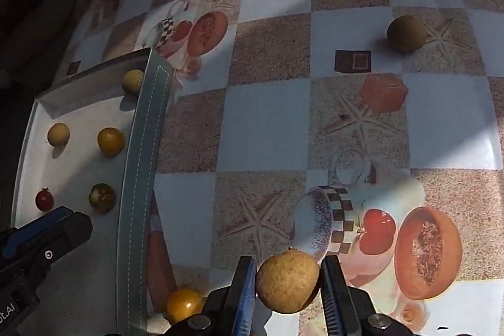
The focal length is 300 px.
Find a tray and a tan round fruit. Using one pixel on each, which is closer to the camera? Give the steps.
Tray: pixel (94, 294), depth ≈ 21.3 cm
Tan round fruit: pixel (287, 278), depth ≈ 11.0 cm
Compare the depths: 11.0 < 21.3
Answer: tan round fruit
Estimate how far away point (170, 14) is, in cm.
25.7
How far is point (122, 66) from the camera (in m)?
0.225
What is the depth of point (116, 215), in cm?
21.9
